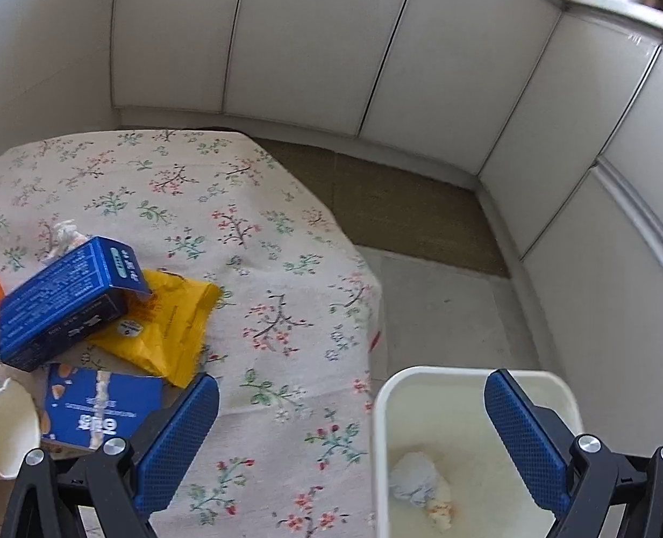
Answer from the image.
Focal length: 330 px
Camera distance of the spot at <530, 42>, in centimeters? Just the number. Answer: 60.9
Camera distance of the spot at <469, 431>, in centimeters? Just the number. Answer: 33.5
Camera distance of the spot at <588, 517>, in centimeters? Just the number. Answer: 3.4
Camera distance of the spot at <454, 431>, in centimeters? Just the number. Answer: 33.8
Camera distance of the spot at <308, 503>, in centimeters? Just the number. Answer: 16.6
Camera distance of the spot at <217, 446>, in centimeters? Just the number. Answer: 17.9
